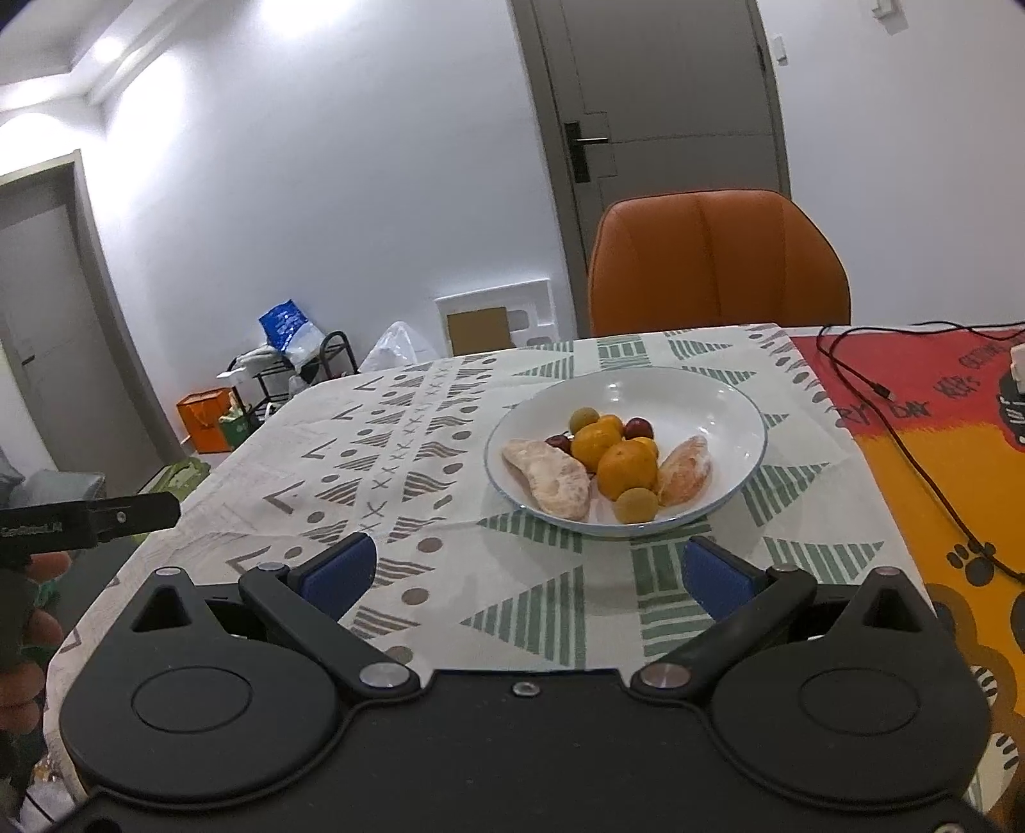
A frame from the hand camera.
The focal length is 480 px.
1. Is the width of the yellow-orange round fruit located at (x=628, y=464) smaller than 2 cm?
no
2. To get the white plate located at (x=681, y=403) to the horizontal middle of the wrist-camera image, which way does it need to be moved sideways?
left
